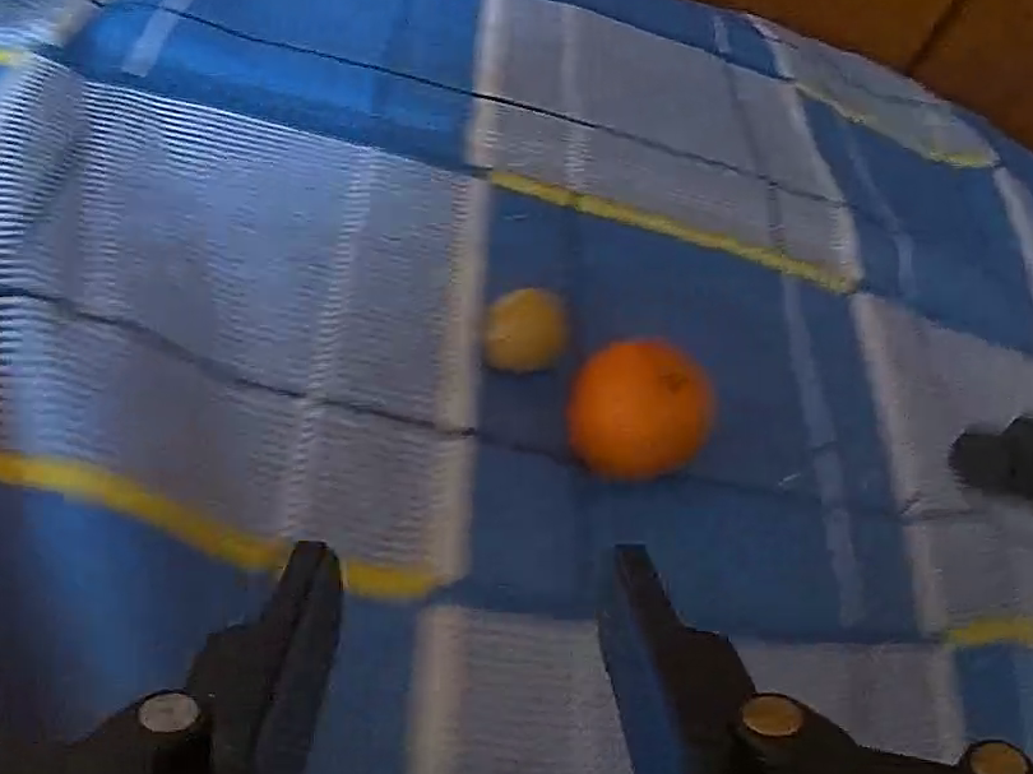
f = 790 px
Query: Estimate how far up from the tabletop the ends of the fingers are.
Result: Around 6 cm
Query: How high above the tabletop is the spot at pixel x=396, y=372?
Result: Around 0 cm
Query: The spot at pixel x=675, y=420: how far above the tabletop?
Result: Around 3 cm
